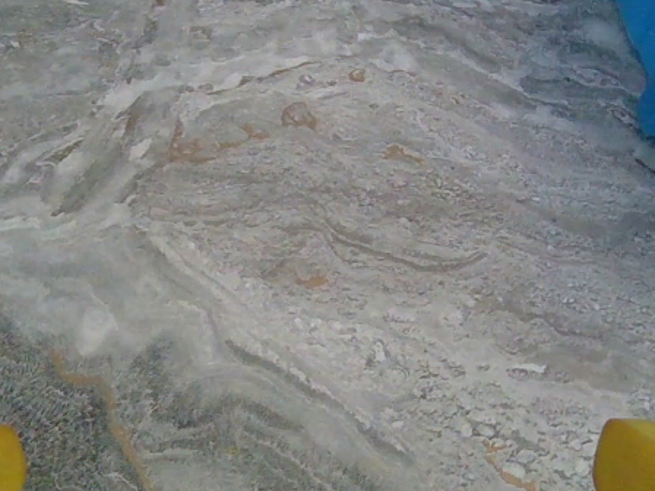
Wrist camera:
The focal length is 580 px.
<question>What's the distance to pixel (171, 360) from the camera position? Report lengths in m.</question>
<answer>0.161</answer>
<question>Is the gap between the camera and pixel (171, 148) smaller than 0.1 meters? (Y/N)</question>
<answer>N</answer>
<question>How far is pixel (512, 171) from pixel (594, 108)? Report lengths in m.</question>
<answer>0.050</answer>
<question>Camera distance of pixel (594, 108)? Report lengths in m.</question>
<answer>0.225</answer>
